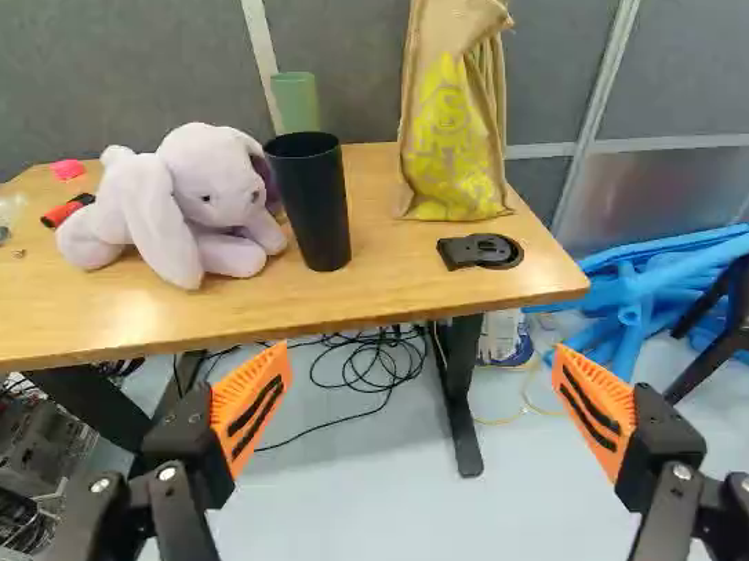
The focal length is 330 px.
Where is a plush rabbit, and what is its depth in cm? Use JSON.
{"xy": [181, 211], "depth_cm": 38.5}
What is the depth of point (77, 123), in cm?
79.3
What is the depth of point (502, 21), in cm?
37.6
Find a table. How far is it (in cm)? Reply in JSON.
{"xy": [360, 273], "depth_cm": 46.9}
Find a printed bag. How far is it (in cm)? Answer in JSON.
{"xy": [453, 108], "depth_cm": 42.6}
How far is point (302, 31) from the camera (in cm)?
71.4
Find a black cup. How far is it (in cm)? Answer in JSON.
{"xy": [309, 203], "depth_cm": 38.5}
